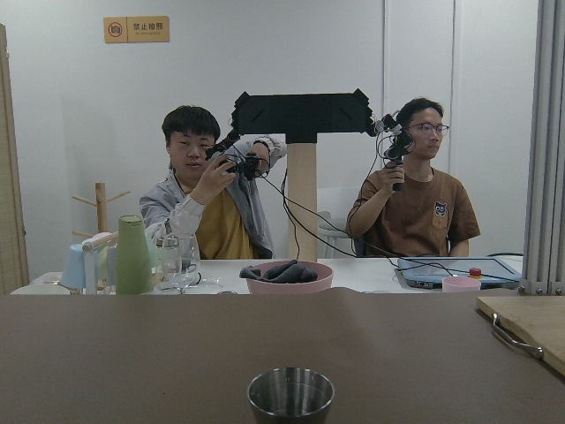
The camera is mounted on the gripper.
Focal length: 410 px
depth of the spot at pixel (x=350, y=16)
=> Maybe 252.1 centimetres.
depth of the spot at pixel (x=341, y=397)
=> Maybe 41.3 centimetres.
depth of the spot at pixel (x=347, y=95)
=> Maybe 126.4 centimetres.
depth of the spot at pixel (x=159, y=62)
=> Maybe 256.1 centimetres.
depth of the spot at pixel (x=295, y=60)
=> Maybe 256.3 centimetres.
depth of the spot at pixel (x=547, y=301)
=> Maybe 62.2 centimetres.
